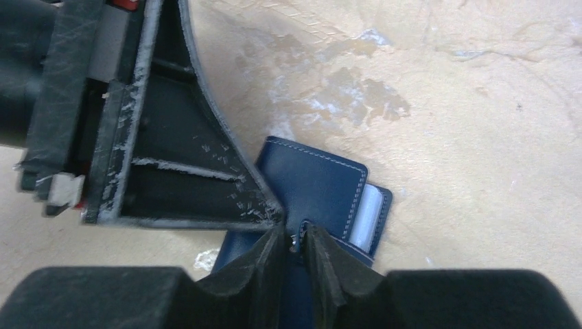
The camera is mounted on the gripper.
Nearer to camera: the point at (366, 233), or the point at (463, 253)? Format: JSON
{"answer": "point at (366, 233)"}
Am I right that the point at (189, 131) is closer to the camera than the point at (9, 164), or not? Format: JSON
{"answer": true}
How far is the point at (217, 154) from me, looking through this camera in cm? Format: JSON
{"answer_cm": 13.0}
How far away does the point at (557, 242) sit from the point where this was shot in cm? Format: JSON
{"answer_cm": 19.3}
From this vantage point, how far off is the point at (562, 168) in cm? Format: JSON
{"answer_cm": 20.6}
